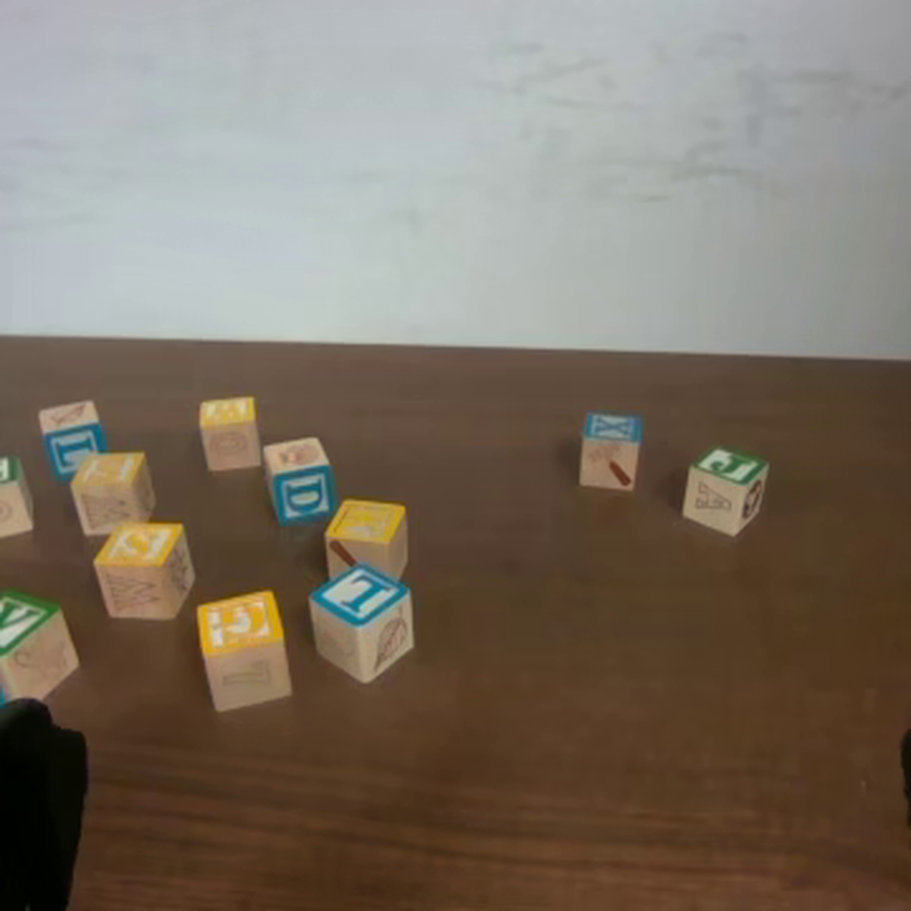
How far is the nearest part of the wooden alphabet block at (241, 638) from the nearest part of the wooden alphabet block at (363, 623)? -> approx. 1.3 cm
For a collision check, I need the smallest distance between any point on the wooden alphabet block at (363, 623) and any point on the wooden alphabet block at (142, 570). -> approx. 7.2 cm
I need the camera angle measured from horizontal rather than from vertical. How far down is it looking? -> approx. 30 deg
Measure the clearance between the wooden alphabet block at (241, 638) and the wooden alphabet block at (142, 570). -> approx. 3.7 cm
